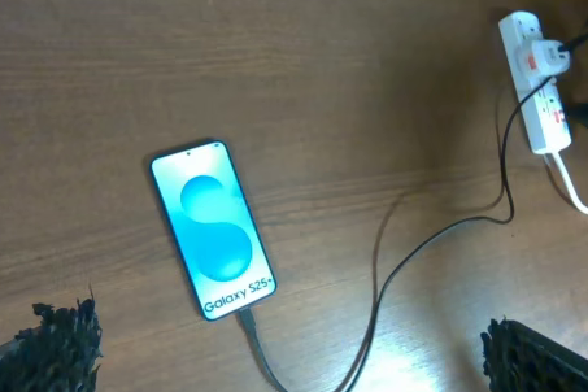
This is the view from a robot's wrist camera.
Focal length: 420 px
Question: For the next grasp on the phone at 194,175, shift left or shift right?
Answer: Left.

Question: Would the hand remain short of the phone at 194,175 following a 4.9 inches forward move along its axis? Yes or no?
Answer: Yes.

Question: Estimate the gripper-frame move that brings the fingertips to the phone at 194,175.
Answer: 3.9 inches to the left, 3.5 inches down, 11.5 inches forward.

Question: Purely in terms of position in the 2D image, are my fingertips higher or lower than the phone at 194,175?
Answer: Lower.

